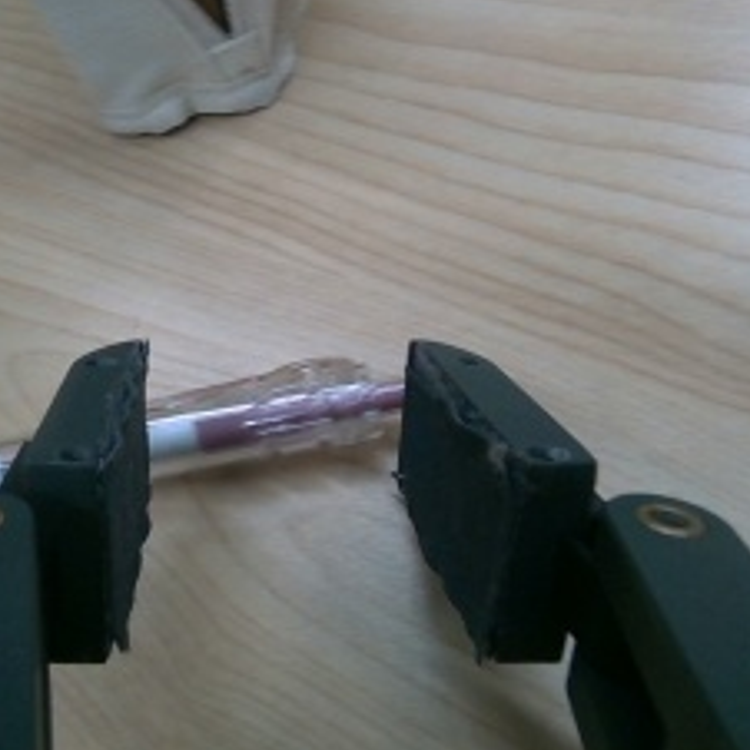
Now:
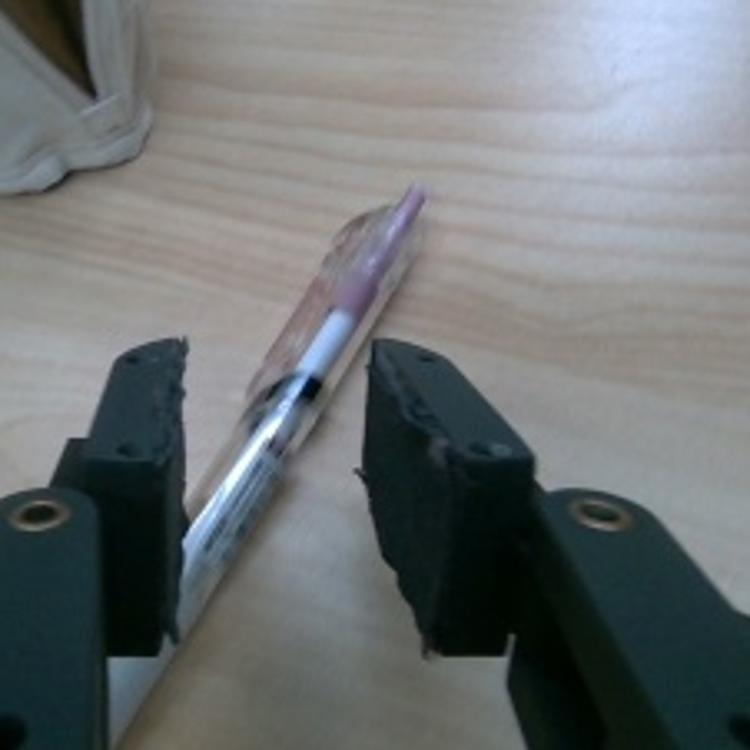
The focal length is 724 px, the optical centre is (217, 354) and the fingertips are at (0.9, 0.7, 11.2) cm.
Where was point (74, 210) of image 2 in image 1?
[192, 158]
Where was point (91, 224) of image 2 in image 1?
[207, 175]
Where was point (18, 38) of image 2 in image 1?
out of view
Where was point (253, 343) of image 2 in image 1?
[361, 331]
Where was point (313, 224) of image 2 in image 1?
[457, 200]
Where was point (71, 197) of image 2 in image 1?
[191, 143]
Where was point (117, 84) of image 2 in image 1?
[254, 21]
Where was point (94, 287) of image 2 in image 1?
[198, 244]
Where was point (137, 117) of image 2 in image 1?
[275, 61]
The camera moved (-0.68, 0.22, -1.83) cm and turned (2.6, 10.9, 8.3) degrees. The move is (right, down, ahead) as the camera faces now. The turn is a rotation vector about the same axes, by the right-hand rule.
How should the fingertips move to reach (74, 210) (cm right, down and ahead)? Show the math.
In image 1: (192, 158)
Lens distortion: small
Without the rotation = (192, 158) rotated by (-2.6, -10.9, -8.3) degrees = (26, 204)
Shift in x = 26 - 74 = -48 px
Pixels from centre = 26 - 217 = -191 px
Depth = (focal length * move right - pixels from centre * move ahead) / shift = (724 * (-0.68) - (-191) * (-1.83)) / (-48) = (-492.32 - 349.53) / (-48) = -841.85 / (-48) = 17.5 cm
Right of the camera = (x - centre x) * depth / focal length = (74 - 217) * 17.5 / 724 = -3.5 cm
Down from the camera = (y - centre y) * depth / focal length = (210 - 354) * 17.5 / 724 = -3.5 cm
From the fingertips = (right, down, depth) - fingertips = (-3.5, -3.5, 17.5) - (0.9, 0.7, 11.2) = (-4.4, -4.2, 6.3) cm
Would closing now pinch that exact spot? no
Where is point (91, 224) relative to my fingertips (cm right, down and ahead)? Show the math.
In image 1: (207, 175)
Lens distortion: small
Without the rotation = (207, 175) rotated by (-2.6, -10.9, -8.3) degrees = (44, 219)
Shift in x = 44 - 91 = -47 px
Pixels from centre = 44 - 217 = -173 px
Depth = (focal length * move right - pixels from centre * move ahead) / shift = (724 * (-0.68) - (-173) * (-1.83)) / (-47) = (-492.32 - 316.59) / (-47) = -808.91 / (-47) = 17.2 cm
Right of the camera = (x - centre x) * depth / focal length = (91 - 217) * 17.2 / 724 = -3.0 cm
Down from the camera = (y - centre y) * depth / focal length = (224 - 354) * 17.2 / 724 = -3.1 cm
From the fingertips = (right, down, depth) - fingertips = (-3.0, -3.1, 17.2) - (0.9, 0.7, 11.2) = (-3.9, -3.8, 6.0) cm
Would closing now pinch that exact spot? no
